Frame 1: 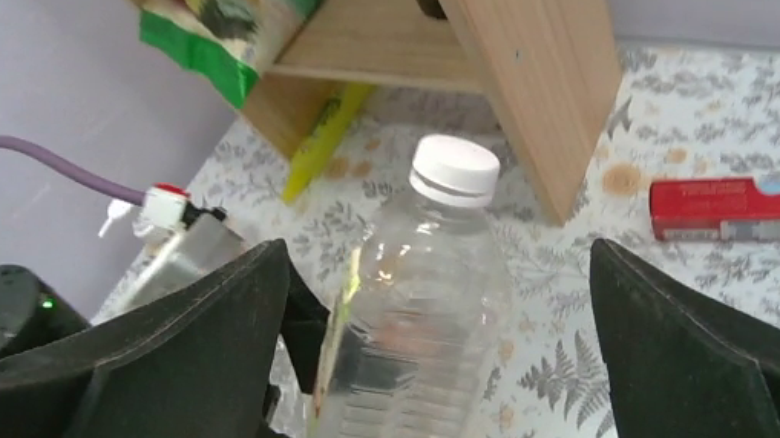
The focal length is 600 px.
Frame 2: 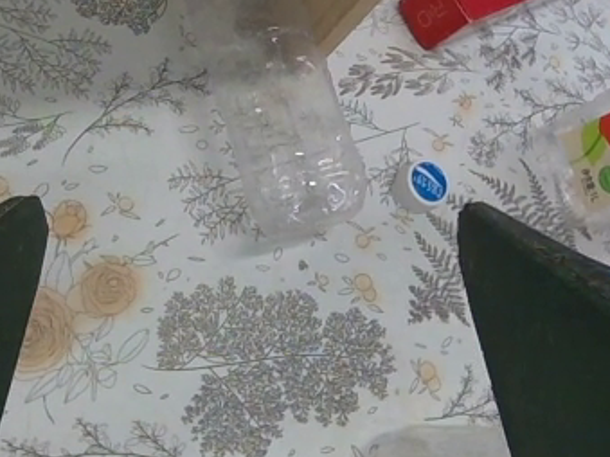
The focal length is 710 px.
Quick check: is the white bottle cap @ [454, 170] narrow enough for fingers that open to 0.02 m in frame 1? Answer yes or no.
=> No
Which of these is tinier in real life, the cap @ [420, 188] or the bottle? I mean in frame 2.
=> The cap
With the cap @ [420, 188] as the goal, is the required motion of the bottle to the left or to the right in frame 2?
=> Right
